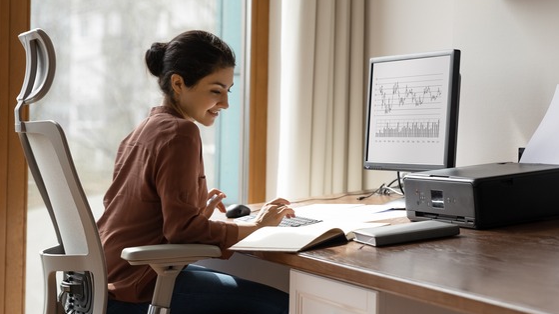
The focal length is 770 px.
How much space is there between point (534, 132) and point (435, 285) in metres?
1.13

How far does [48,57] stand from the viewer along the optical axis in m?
1.59

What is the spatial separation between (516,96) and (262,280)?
908 mm

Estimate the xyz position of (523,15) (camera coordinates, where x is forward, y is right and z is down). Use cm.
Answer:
(221, 69, -40)

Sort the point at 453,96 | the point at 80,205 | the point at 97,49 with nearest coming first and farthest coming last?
the point at 80,205 → the point at 453,96 → the point at 97,49

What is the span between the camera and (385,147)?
7.83 ft

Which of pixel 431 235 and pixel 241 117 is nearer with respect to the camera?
pixel 431 235

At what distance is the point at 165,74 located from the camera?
1893mm

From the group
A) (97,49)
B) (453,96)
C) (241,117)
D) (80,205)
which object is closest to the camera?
(80,205)

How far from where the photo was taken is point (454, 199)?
1.75m

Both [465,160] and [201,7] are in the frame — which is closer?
[465,160]

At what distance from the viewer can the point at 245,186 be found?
306 centimetres

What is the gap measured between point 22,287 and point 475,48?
5.26 feet

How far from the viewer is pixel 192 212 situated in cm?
162

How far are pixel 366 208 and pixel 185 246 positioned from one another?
80cm

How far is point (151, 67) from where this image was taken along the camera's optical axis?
1.94 m

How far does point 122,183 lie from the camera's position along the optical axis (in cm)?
175

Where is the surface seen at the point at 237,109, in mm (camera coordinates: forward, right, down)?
(3044, -169, -188)

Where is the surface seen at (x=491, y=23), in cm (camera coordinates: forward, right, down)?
(230, 63, -40)

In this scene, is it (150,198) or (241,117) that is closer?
(150,198)

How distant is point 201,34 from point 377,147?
78 cm

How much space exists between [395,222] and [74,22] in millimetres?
1307

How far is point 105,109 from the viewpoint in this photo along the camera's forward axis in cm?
262
